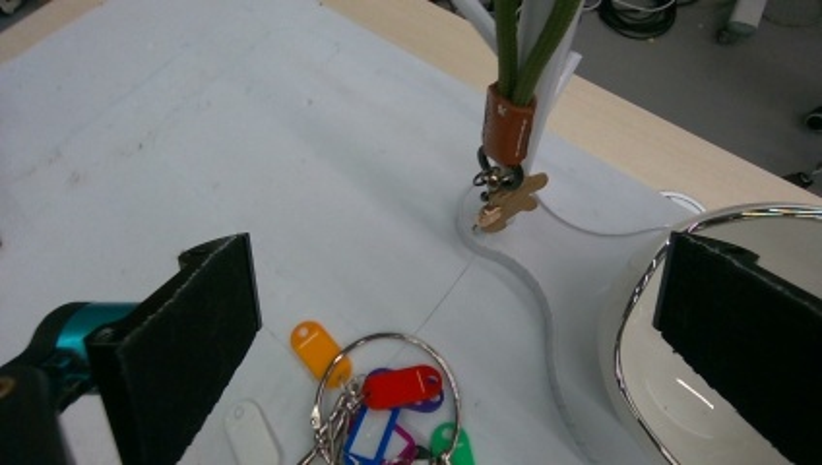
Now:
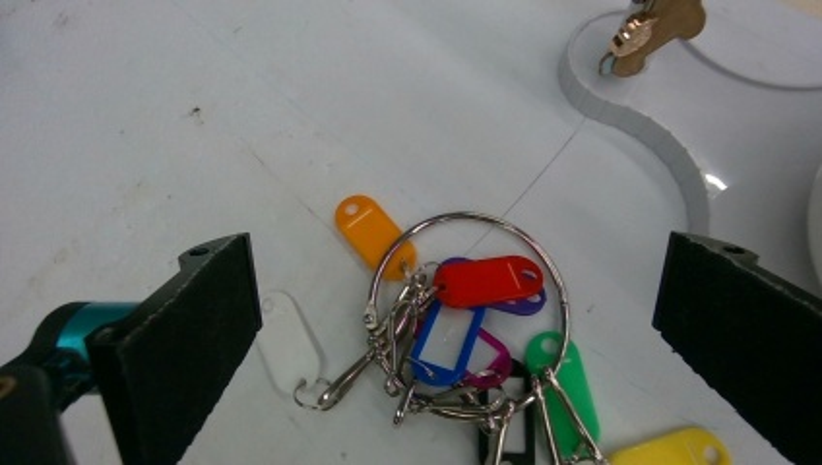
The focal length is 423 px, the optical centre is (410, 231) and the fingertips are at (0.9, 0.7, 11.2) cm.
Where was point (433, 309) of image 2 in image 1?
[361, 411]
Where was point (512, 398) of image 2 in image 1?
out of view
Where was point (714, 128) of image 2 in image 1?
[557, 266]
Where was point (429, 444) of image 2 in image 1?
out of view
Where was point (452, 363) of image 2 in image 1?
[373, 453]
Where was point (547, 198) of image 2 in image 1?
[447, 319]
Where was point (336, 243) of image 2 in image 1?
[291, 359]
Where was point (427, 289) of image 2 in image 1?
[358, 395]
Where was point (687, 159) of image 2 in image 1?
[539, 290]
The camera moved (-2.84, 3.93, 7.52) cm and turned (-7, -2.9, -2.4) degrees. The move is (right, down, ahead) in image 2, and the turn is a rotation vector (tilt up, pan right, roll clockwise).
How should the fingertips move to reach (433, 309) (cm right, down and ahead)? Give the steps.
Match in image 1: (361, 411)
Lens distortion: small
Without the rotation = (361, 411) rotated by (7, 2.9, 2.4) degrees = (378, 350)
Disparity in x = 378 - 433 = -55 px
Pixels from centre = 378 - 410 = -32 px
Depth = (focal length · move right - pixels from centre · move ahead) / disparity = (423 · (-2.84) - (-32) · 7.52) / (-55) = (-1201.32 - (-240.64)) / (-55) = -960.68 / (-55) = 17.5 cm
Right of the camera = (x - centre x) · depth / focal length = (433 - 410) · 17.5 / 423 = 1.0 cm
Down from the camera = (y - centre y) · depth / focal length = (309 - 231) · 17.5 / 423 = 3.2 cm
Offset = (right, down, depth) - fingertips = (1.0, 3.2, 17.5) - (0.9, 0.7, 11.2) = (0.1, 2.5, 6.3) cm
Between the fingers? no
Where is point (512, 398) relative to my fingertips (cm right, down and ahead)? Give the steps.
Match in image 1: out of view, so can't triangulate
Depth by eye ≈ 16.7 cm
Right of the camera = (x - centre x) · depth / focal length = (512 - 410) · 16.7 / 423 = 4.0 cm
Down from the camera = (y - centre y) · depth / focal length = (398 - 231) · 16.7 / 423 = 6.6 cm
Offset = (right, down, depth) - fingertips = (4.0, 6.6, 16.7) - (0.9, 0.7, 11.2) = (3.1, 5.9, 5.5) cm
Between the fingers? no
